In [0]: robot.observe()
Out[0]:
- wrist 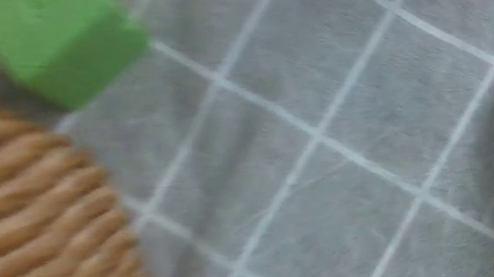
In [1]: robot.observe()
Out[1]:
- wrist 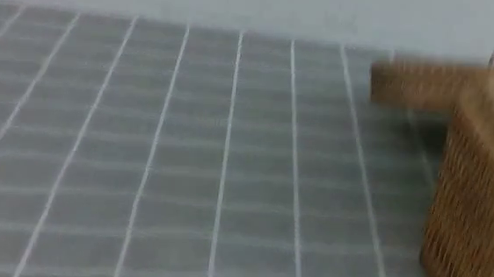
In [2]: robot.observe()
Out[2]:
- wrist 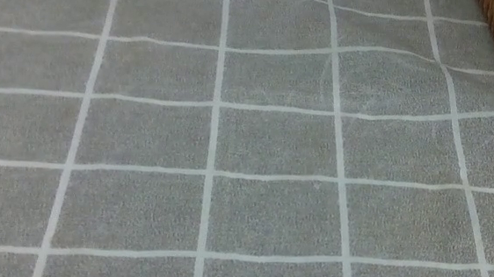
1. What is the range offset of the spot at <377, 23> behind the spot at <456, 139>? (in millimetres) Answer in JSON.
{"result_mm": 63}
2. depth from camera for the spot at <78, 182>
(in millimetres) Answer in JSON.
{"result_mm": 282}
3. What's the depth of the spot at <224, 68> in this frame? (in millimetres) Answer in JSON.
{"result_mm": 337}
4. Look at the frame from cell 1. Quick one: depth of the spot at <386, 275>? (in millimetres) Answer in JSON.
{"result_mm": 426}
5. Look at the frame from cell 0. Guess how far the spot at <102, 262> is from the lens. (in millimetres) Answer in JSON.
{"result_mm": 223}
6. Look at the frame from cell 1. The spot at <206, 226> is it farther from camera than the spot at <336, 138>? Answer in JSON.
{"result": false}
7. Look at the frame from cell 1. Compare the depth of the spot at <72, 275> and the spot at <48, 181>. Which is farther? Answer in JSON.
{"result": "spot at <48, 181>"}
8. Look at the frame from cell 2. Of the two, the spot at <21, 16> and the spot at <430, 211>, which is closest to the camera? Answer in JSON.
{"result": "spot at <430, 211>"}
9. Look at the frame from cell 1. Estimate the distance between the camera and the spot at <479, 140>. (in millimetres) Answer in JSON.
{"result_mm": 355}
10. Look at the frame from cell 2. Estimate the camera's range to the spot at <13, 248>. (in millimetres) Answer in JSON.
{"result_mm": 258}
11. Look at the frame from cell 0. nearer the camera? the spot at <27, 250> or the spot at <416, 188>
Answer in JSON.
{"result": "spot at <27, 250>"}
